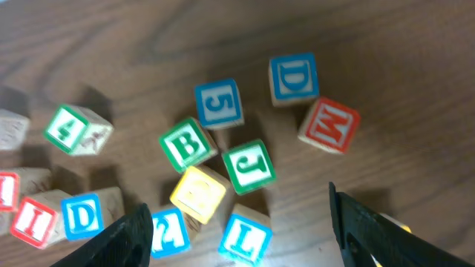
Seen by the camera, which item is not farther right, the yellow cube at <198, 193> or the blue block at <82, 208>?
Answer: The blue block.
A curtain drawn across the picture starting from the left side would cover which first, the blue-faced cube at <292, 69> or the yellow cube at <198, 193>?
Answer: The yellow cube.
A list of the two items meant to run from left to right was accidentally written right to left. Which item heads that mistaken list, the blue block at <82, 208> or the blue-faced cube at <292, 69>?
Answer: The blue-faced cube.
With a dark bar growing down from the image's top, would the wooden cube at <78, 130> stay uncovered longer than the blue block at <82, 208>?
Answer: No.
